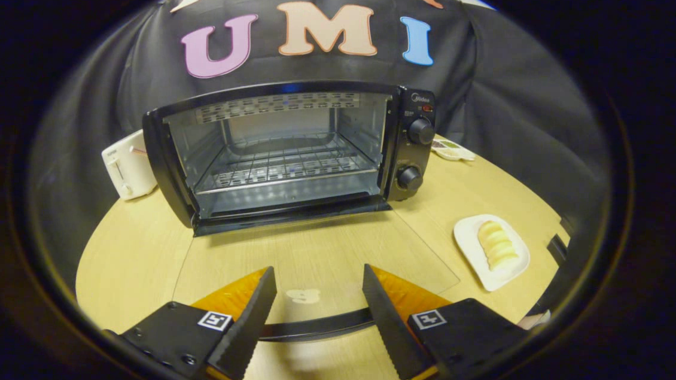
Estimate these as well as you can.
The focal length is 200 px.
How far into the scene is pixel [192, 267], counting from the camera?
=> Approximately 0.166 metres
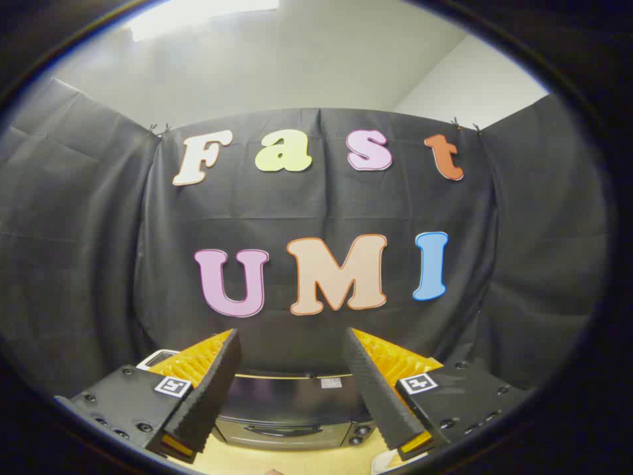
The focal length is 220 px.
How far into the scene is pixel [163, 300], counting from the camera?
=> Approximately 0.699 metres
